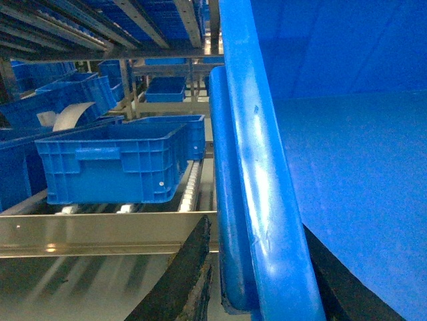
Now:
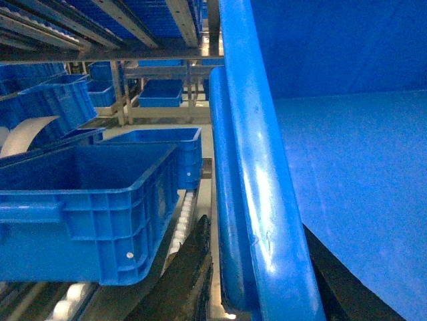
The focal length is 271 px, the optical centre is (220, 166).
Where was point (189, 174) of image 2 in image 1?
[195, 147]
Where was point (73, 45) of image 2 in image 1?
[100, 46]
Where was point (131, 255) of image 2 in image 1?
[162, 184]
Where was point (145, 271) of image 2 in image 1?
[170, 197]
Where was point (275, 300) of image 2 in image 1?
on the gripper
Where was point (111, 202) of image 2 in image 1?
[151, 146]
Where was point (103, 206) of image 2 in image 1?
[145, 149]
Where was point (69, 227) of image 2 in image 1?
[124, 163]
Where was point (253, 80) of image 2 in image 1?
moved
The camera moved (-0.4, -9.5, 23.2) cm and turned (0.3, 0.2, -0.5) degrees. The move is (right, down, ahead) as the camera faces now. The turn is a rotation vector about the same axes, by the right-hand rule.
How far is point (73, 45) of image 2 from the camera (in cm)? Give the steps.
Match in image 1: (100, 46)
Lens distortion: small
With the camera's turn undone = (100, 46) rotated by (-0.3, -0.2, 0.5) degrees = (100, 46)
Shift in x = 100 − 73 = 27 px
Pixels from centre = 100 − 220 = -120 px
Depth = (focal length × move right − pixels from centre × move ahead) / shift = (271 × (-0.4) − (-120) × 23.2) / 27 = (-108.4 − (-2784)) / 27 = 2675.6 / 27 = 99.1 cm
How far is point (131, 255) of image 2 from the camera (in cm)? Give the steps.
Match in image 1: (162, 184)
Lens distortion: small
With the camera's turn undone = (162, 184) rotated by (-0.3, -0.2, 0.5) degrees = (161, 185)
Shift in y = 185 − 255 = -70 px
Pixels from centre = 185 − 166 = 19 px
Depth = (focal length × move down − pixels from centre × move ahead) / shift = (271 × (-9.5) − 19 × 23.2) / (-70) = (-2574.5 − 440.8) / (-70) = -3015.3 / (-70) = 43.1 cm
